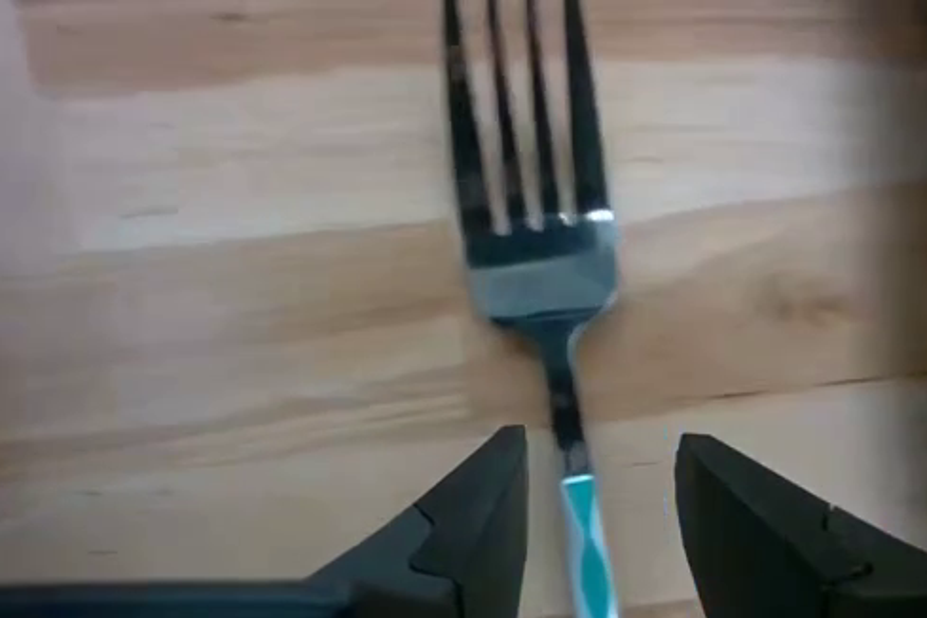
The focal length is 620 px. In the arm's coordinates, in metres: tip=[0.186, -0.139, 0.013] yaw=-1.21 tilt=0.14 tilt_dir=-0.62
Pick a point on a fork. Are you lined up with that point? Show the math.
Fork: at (539, 249)
Where the gripper would land: (589, 421)
Gap right in the picture: about -0.009 m
Gap up in the picture: about 0.035 m
Picture right, in the arm's axes = (cos(yaw), sin(yaw)) = (cos(-1.21), sin(-1.21)) = (0.353, -0.936)
Picture up, in the arm's axes = (-sin(yaw), cos(yaw)) = (0.936, 0.353)
Move = gap right * picture right + gap up * picture up = -0.009 * (0.353, -0.936) + 0.035 * (0.936, 0.353) = (0.030, 0.021) m
Goal = tip + move = (0.186, -0.139) + (0.030, 0.021) = (0.216, -0.118) m
Length of the move = sqrt(0.030^2 + 0.021^2) = 0.037 m
Lined up (within 0.02 m)? 0.037 >= 0.02, so no
